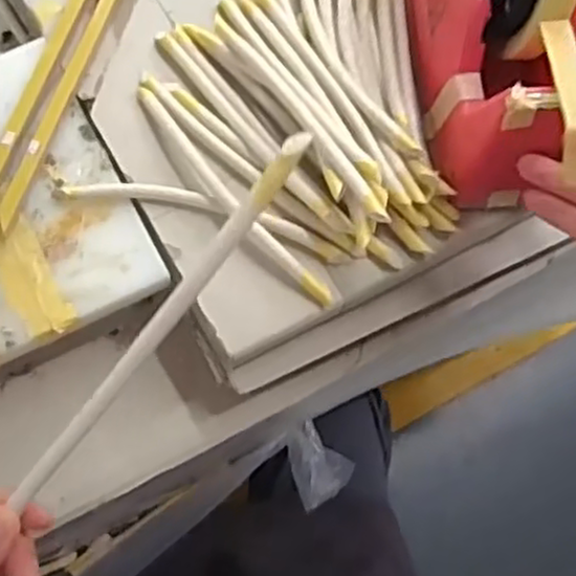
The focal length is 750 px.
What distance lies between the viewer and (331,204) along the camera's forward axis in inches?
18.06

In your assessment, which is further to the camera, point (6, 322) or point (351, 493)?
point (351, 493)

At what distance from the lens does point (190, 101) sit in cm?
49.1

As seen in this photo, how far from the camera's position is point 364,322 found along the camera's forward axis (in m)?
0.493

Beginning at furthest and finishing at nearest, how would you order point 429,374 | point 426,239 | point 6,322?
1. point 429,374
2. point 426,239
3. point 6,322

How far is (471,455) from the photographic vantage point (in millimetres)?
1285

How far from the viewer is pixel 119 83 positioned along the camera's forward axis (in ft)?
1.632

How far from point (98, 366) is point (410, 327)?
0.215 metres

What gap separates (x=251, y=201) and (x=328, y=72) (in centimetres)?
21.6

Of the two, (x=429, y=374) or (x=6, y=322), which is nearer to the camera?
(x=6, y=322)

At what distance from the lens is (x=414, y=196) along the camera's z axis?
0.461m

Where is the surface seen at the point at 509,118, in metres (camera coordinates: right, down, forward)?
(0.112, -0.087, 0.420)

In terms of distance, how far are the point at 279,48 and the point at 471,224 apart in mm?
166

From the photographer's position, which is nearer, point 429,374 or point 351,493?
point 351,493

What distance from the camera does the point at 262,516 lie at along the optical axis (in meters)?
0.704

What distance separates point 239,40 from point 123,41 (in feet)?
0.271

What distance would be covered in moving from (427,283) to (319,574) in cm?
29.3

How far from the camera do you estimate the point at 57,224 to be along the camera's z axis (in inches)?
17.99

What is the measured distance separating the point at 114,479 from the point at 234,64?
0.925ft

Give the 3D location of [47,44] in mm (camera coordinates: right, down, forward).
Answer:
(-163, -164, 492)

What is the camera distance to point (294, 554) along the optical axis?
66.4 centimetres

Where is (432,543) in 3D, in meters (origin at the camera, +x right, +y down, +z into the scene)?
(0.240, 0.441, 1.323)

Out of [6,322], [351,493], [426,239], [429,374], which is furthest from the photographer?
[429,374]
